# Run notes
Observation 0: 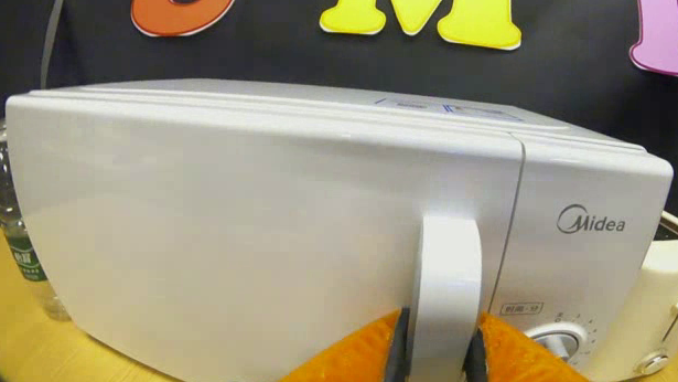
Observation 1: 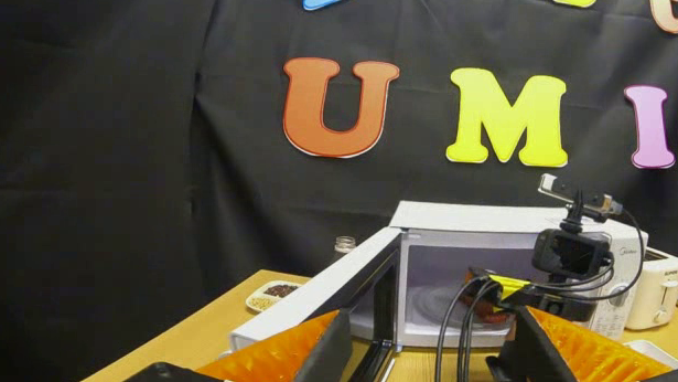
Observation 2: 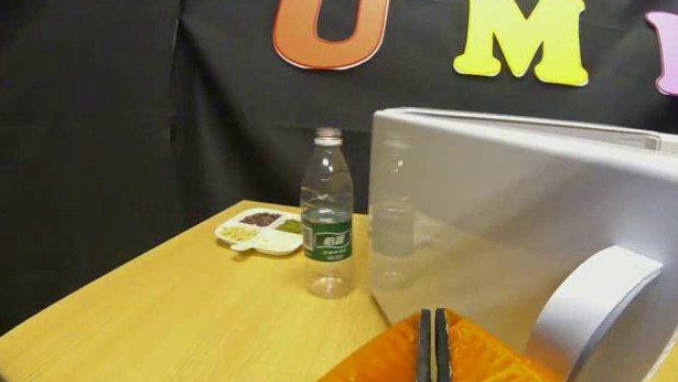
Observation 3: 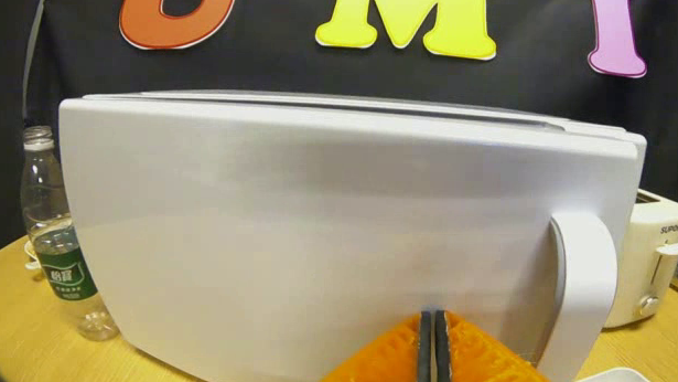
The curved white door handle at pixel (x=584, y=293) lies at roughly 100mm from the camera.
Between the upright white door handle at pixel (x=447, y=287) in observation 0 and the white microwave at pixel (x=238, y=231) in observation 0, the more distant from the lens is the white microwave.
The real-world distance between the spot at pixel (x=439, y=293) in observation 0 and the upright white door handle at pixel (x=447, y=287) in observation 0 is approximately 3mm.
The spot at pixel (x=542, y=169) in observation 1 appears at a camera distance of 828mm.
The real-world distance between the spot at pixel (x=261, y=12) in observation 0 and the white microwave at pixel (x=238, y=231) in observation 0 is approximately 569mm.
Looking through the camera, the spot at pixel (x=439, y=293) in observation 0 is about 103mm away.
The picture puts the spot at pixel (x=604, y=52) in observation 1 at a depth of 742mm.
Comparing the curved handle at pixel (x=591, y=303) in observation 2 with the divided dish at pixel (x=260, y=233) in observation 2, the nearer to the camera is the curved handle.
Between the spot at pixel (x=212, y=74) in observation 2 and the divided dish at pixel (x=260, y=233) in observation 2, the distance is 468mm.
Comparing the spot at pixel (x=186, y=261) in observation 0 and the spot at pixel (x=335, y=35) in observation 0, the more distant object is the spot at pixel (x=335, y=35) in observation 0.
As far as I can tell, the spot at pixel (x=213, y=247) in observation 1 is 946mm from the camera.
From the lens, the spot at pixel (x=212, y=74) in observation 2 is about 774mm away.
